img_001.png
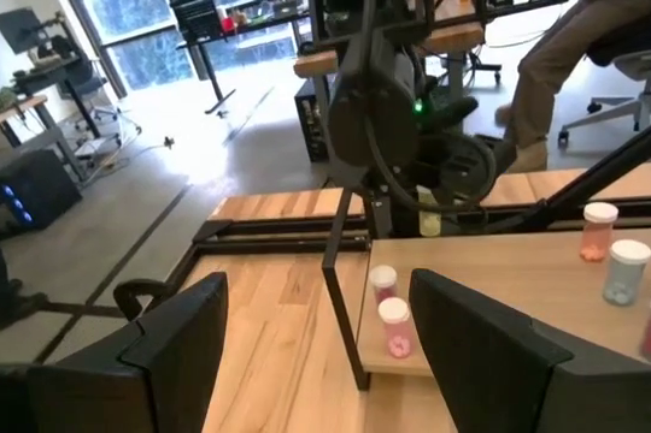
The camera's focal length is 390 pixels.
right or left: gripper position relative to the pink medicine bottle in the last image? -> Left
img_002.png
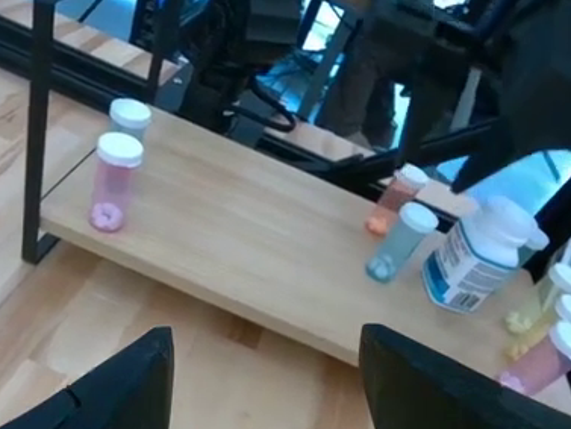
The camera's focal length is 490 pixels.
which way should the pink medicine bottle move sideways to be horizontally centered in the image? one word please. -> Right
